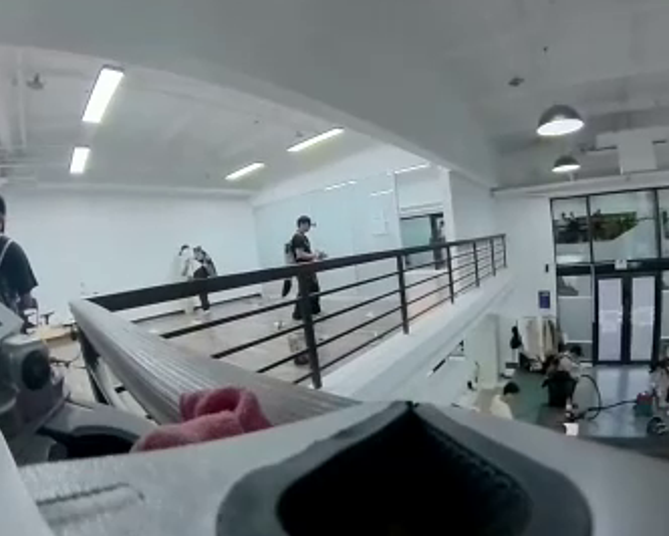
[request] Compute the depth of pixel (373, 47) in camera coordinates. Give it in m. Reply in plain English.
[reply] Its depth is about 2.41 m.
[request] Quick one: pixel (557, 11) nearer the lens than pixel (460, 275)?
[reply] yes
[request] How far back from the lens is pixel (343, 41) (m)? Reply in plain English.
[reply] Estimated at 2.12 m.
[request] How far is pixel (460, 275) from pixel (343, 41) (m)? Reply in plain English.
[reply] Close to 3.86 m.
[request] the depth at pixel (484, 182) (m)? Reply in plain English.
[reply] 5.35 m from the camera.
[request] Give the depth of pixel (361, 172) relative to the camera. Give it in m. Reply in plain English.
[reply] Approximately 5.64 m.
